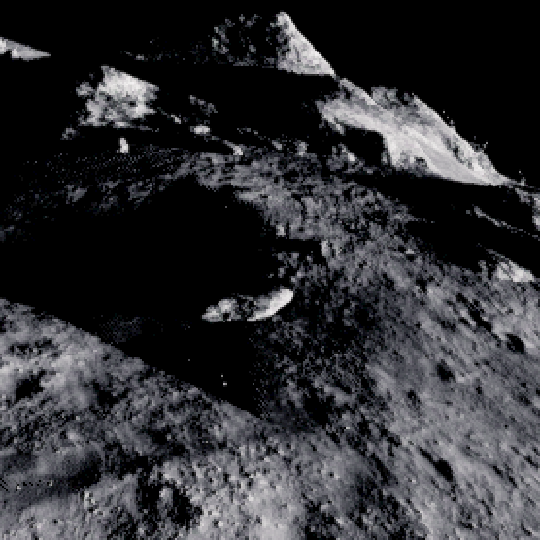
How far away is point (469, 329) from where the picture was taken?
15804mm

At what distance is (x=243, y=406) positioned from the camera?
354 inches

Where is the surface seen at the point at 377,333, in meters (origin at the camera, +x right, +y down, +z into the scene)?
(2.35, 1.48, 13.94)

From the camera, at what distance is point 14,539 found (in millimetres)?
4816

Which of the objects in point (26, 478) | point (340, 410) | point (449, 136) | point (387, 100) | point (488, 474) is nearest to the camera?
point (26, 478)

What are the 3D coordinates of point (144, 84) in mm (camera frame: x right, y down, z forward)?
(-6775, -9416, 35319)

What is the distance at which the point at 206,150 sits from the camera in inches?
1141

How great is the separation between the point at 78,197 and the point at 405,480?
50.0ft

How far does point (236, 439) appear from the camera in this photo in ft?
25.4

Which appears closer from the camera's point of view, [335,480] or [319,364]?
[335,480]

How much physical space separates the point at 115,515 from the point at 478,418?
7.45m

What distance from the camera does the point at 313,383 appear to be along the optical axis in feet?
34.0

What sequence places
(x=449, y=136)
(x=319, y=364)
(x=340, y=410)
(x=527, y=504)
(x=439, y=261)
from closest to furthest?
(x=527, y=504) < (x=340, y=410) < (x=319, y=364) < (x=439, y=261) < (x=449, y=136)

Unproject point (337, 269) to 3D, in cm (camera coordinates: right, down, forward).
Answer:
(181, 12, 1775)

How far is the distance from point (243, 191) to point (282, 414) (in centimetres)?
1530

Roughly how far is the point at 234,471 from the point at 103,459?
152 centimetres

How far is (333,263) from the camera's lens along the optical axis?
18.2m

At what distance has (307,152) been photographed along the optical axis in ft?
108

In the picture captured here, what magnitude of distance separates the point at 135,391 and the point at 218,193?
47.5ft

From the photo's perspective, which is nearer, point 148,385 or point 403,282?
point 148,385

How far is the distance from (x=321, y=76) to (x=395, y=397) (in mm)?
36973

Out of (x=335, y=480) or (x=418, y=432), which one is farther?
(x=418, y=432)

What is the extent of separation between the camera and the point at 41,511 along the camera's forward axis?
5.23 m
